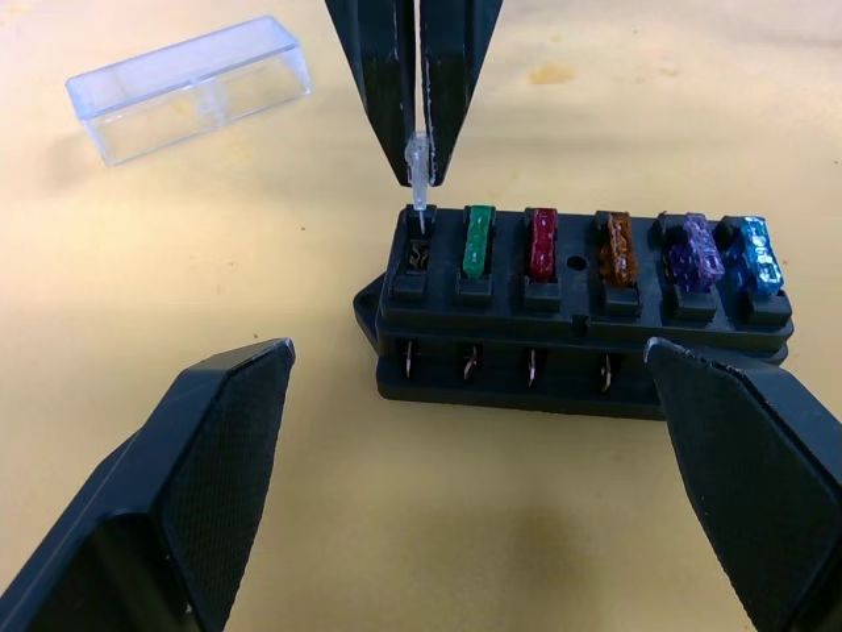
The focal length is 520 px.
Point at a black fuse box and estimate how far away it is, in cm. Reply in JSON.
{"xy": [501, 339], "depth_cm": 11.9}
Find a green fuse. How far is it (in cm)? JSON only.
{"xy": [480, 213], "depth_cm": 12.9}
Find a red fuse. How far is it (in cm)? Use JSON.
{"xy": [542, 256], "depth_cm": 11.9}
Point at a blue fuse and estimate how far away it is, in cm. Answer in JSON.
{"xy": [750, 257], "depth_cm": 11.2}
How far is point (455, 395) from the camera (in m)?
0.13
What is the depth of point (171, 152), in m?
0.21
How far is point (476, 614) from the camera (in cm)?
10.1
